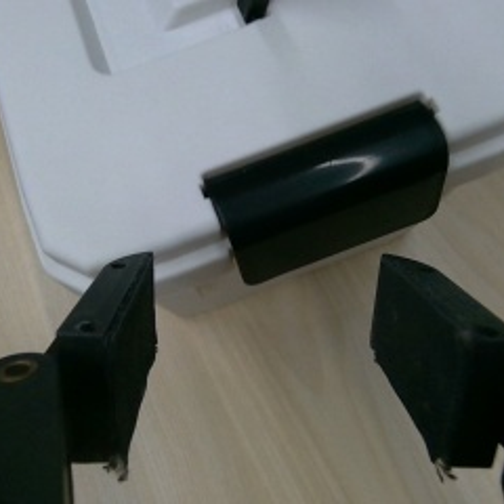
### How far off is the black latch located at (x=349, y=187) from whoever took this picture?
Approximately 12.9 cm

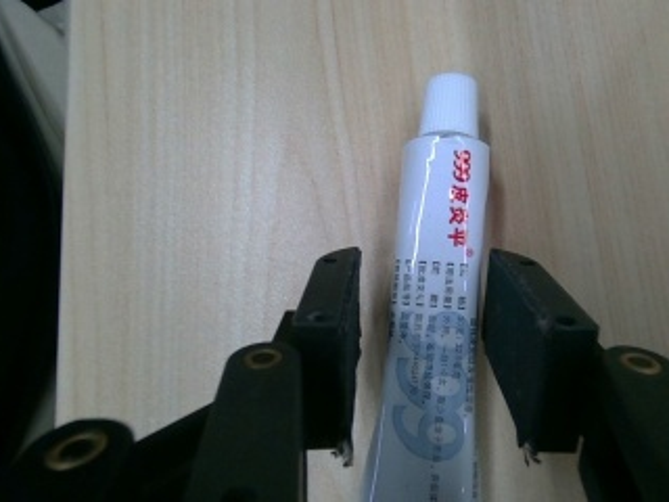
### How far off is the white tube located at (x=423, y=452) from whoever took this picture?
Approximately 9.9 cm

